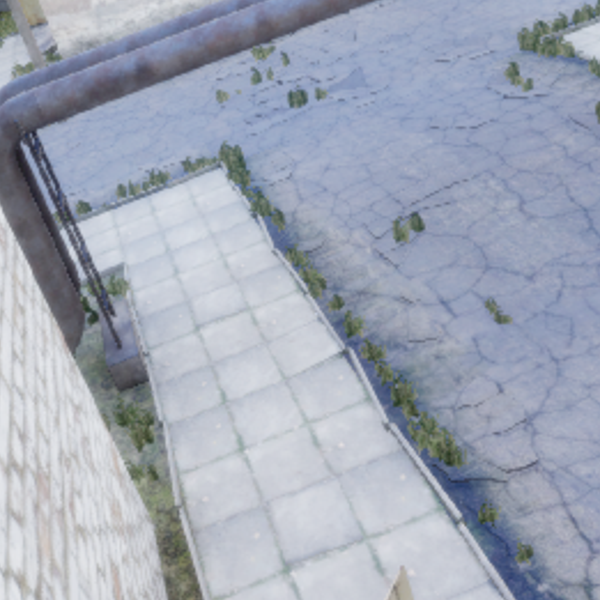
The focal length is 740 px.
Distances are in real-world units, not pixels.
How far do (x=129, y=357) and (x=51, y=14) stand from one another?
1966 centimetres

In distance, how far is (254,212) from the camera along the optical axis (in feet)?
53.0

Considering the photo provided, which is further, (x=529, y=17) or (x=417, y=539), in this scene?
(x=529, y=17)

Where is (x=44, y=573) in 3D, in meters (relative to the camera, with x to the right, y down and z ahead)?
(-1.74, 1.81, 5.14)

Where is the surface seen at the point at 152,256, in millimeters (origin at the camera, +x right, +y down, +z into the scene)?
(-3255, -965, 15964)

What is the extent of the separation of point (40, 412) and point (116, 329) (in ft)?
22.5

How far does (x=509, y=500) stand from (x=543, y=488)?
42 centimetres

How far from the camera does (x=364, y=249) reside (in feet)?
47.4

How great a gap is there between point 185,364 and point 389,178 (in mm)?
6330

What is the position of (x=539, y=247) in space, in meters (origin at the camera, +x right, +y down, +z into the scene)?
(3.87, -1.01, 13.41)

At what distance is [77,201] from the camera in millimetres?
19068

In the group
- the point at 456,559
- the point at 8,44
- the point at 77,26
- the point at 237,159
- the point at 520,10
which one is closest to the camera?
the point at 456,559

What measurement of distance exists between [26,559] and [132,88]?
23.3 ft

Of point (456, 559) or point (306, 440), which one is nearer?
point (456, 559)

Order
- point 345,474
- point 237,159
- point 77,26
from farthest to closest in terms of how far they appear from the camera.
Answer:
1. point 77,26
2. point 237,159
3. point 345,474

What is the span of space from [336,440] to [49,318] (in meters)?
4.67

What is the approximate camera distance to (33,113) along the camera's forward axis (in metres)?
9.78

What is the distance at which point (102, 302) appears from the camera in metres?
12.1

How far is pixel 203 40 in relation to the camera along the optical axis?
10.1 meters

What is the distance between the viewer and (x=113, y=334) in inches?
491

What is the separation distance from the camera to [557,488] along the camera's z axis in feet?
32.5

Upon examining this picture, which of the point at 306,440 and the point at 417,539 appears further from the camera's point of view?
the point at 306,440

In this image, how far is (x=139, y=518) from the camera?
9.60m
